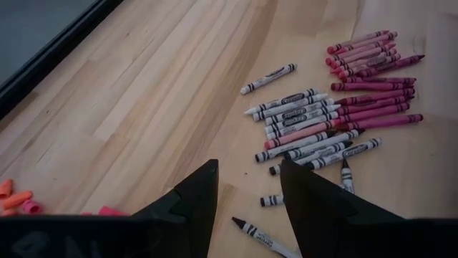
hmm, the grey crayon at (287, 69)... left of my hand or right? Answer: Right.
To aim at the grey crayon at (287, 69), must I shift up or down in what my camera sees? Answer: Up.
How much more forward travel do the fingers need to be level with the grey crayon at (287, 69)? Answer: 20.5 centimetres.
